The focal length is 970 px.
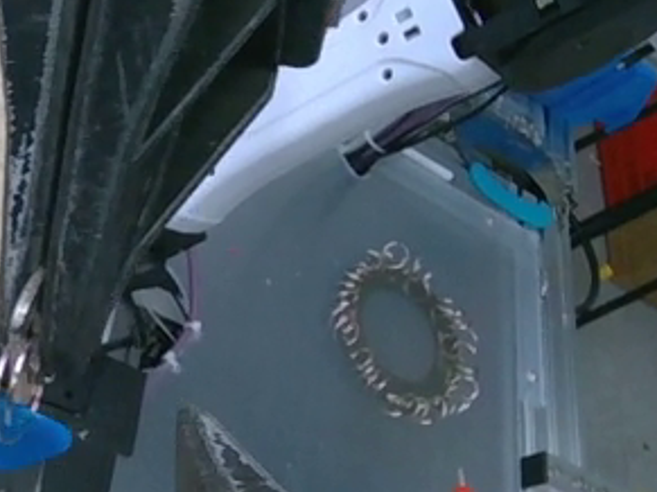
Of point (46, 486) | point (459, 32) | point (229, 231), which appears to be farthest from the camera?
point (229, 231)

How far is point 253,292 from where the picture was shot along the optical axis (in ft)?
2.61

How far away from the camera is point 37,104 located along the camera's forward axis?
5.90 inches

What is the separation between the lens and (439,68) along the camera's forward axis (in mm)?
507

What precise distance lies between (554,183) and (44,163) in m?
1.07

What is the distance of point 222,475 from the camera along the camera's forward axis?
4.36 inches

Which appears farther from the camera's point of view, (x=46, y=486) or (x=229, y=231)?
(x=229, y=231)

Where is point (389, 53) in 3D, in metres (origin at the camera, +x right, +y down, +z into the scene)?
(0.028, -0.098, 0.516)

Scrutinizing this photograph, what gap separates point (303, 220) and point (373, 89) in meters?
0.36

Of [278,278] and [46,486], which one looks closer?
[46,486]

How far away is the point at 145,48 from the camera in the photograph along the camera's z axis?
14.8 centimetres

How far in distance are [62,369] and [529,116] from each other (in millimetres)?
1093

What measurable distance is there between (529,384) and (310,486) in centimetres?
31.1

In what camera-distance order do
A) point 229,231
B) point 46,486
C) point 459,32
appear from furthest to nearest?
point 229,231, point 46,486, point 459,32

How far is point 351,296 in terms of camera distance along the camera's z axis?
33.93 inches

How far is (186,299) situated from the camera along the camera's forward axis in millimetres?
735

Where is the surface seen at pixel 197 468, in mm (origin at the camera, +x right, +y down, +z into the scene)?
(-16, 27, 117)

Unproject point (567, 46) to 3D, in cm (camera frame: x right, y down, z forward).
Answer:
(10.6, -9.2, 48.5)

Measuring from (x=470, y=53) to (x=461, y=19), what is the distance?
1.8 centimetres

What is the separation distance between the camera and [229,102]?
0.20 m

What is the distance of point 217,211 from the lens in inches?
22.83

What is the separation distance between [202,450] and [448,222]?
2.940 feet
